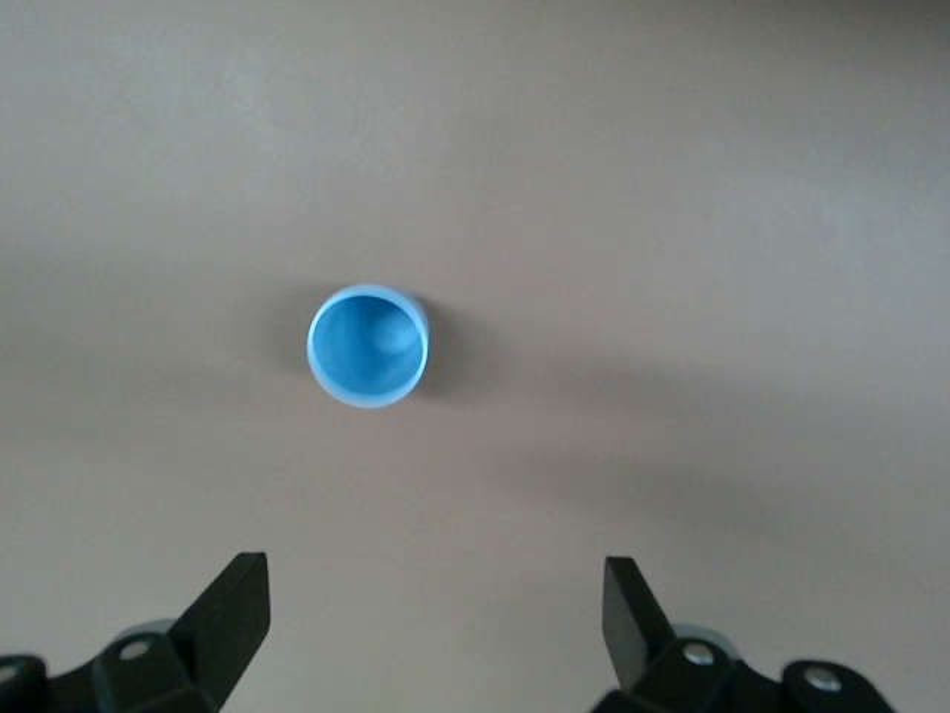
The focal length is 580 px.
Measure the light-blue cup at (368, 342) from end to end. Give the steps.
Actual size ~ 8.4 cm
Endpoints: (368, 284), (368, 407)
Size in the image = 407 - 284 = 123 px
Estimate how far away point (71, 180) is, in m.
0.454
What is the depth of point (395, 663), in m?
0.549
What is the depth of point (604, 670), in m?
0.549
